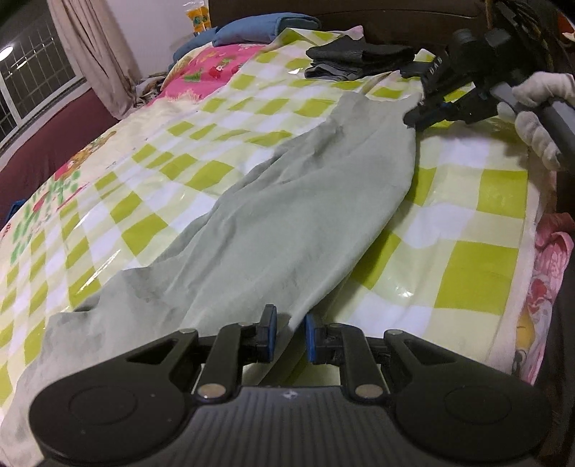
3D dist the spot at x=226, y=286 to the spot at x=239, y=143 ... 25.7cm
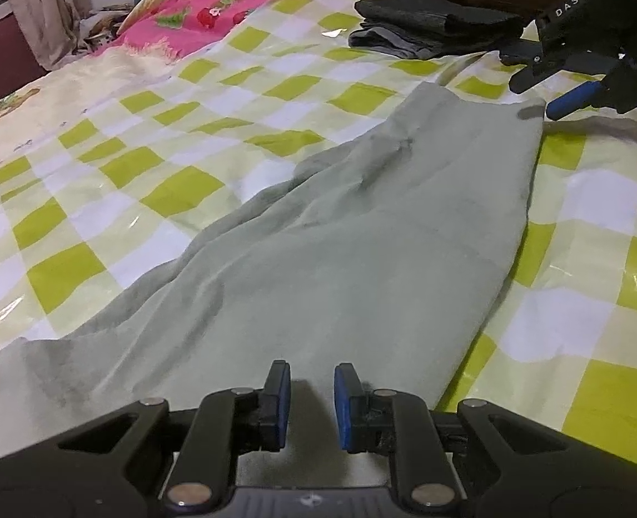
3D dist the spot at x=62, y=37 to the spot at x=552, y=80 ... 209.2cm
